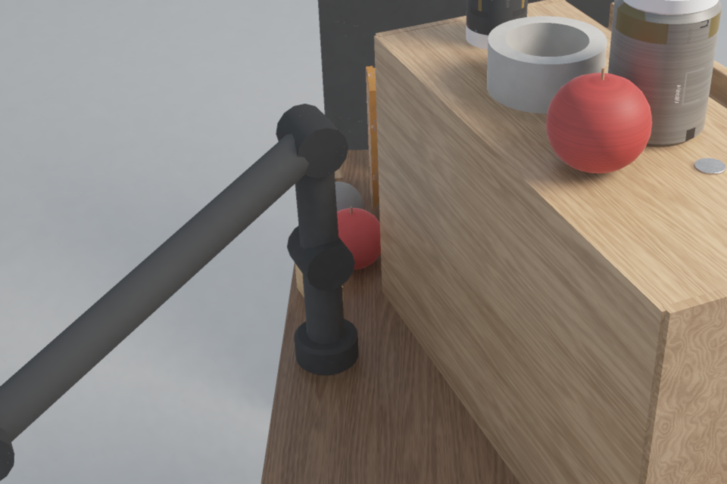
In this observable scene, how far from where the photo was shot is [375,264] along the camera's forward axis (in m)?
1.407

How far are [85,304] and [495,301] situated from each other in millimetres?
2038

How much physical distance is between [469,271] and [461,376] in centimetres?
14.0

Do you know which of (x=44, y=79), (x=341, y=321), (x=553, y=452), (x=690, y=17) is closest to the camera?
(x=690, y=17)

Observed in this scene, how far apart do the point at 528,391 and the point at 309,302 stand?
280 mm

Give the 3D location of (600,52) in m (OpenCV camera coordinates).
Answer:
(0.210, -0.168, 1.016)

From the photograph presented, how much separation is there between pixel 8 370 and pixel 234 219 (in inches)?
72.25

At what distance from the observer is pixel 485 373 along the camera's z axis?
1113mm

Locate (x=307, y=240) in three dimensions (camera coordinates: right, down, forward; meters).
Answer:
(-0.056, -0.002, 1.155)

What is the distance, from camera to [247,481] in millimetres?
2373

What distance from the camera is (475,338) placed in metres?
1.115

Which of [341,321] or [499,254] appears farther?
[341,321]

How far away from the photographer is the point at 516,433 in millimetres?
1074

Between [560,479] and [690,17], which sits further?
[560,479]

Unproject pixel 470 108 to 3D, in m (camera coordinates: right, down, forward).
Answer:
(0.097, -0.121, 1.038)

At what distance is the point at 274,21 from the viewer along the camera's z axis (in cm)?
438.4

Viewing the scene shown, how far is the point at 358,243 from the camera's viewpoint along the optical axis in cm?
135.5

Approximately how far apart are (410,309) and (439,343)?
0.076 metres

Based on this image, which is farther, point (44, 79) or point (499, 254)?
point (44, 79)

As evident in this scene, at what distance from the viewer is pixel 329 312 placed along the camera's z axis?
1.204 m

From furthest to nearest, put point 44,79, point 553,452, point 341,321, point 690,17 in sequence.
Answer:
1. point 44,79
2. point 341,321
3. point 553,452
4. point 690,17

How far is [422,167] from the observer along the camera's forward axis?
3.733ft

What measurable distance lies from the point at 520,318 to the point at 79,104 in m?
3.092
